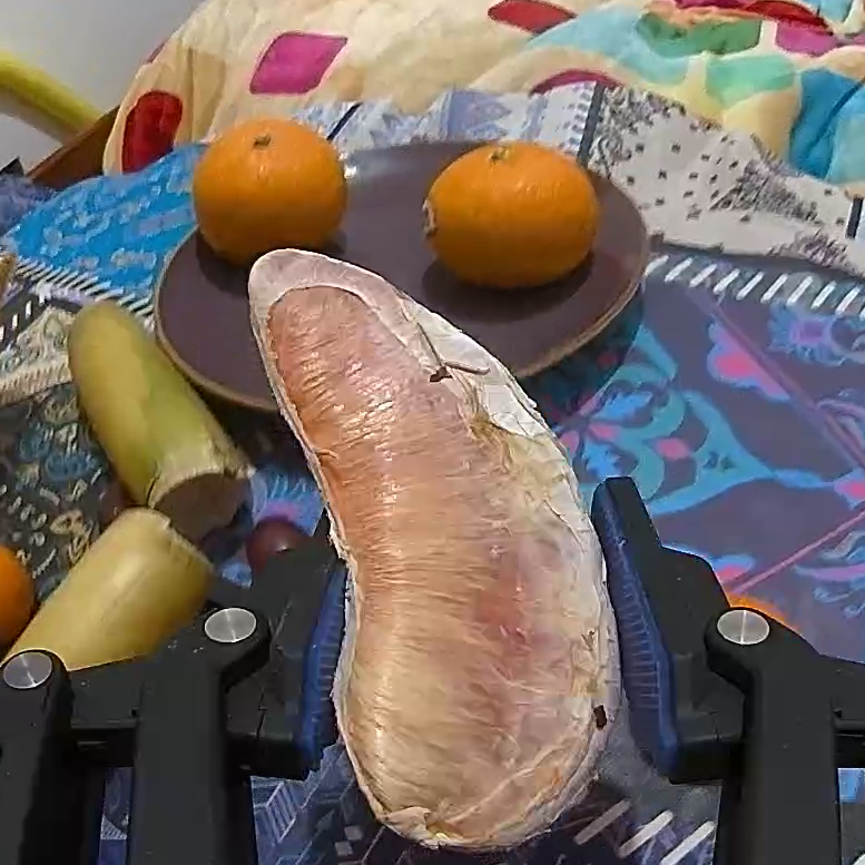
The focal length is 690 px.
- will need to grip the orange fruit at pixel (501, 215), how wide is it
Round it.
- 6 cm
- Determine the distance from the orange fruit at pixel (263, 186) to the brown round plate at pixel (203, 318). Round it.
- 6 cm
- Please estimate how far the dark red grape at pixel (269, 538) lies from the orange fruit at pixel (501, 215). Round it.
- 13 cm
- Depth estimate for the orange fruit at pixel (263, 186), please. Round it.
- 25 cm
